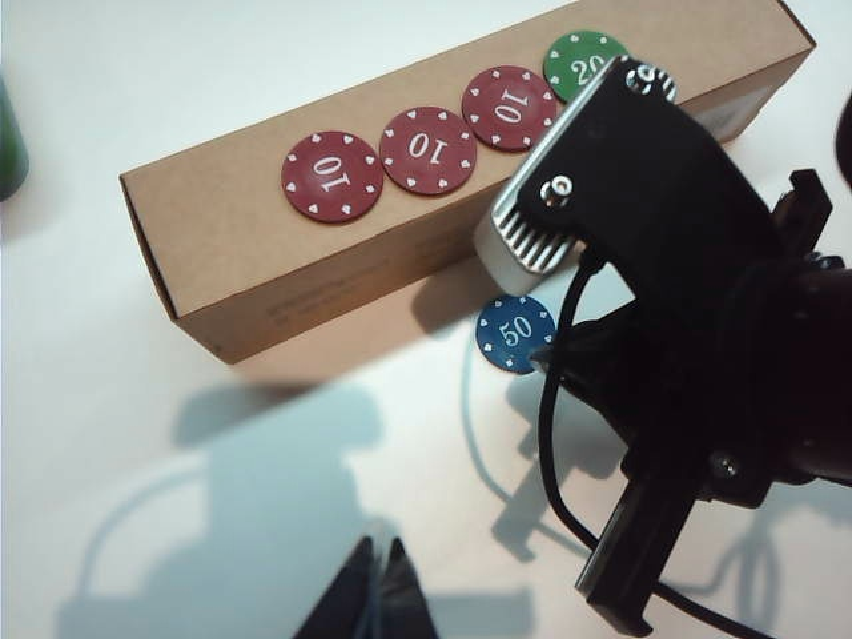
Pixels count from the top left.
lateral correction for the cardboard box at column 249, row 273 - left
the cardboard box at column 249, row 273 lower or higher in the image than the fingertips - higher
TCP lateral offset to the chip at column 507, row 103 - right: 4 cm
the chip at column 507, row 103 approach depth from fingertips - 19 cm
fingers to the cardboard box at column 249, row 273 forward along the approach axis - 14 cm
